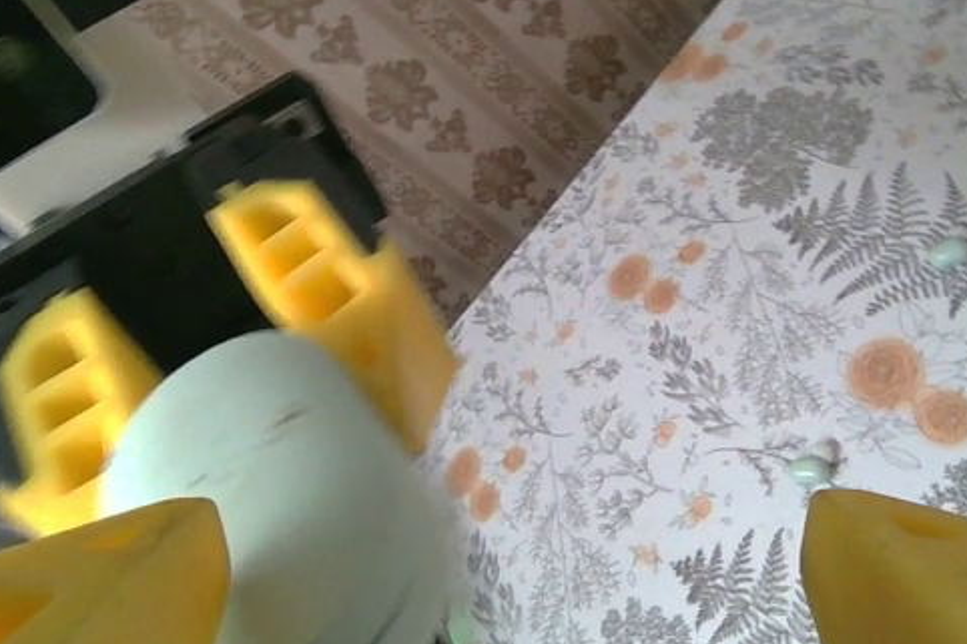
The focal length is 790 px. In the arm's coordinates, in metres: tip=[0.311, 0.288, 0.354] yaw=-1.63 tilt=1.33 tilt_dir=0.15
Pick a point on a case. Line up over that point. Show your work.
Case: pixel (269, 524)
Spot straight below the gripper: below the picture
Offset right in the picture: about -0.027 m
Offset up in the picture: about 0.004 m
Picture right, in the arm's axes = (cos(yaw), sin(yaw)) = (cos(-1.63), sin(-1.63)) = (-0.059, -0.998)
Picture up, in the arm's axes = (-sin(yaw), cos(yaw)) = (0.998, -0.059)
Move = offset right * picture right + offset up * picture up = -0.027 * (-0.059, -0.998) + 0.004 * (0.998, -0.059) = (0.006, 0.027) m
Target = tip + move = (0.311, 0.288) + (0.006, 0.027) = (0.317, 0.315) m
Distance to move = sqrt(0.006^2 + 0.027^2) = 0.028 m
Lined up before moving (within 0.02 m)? 0.028 >= 0.02, so no
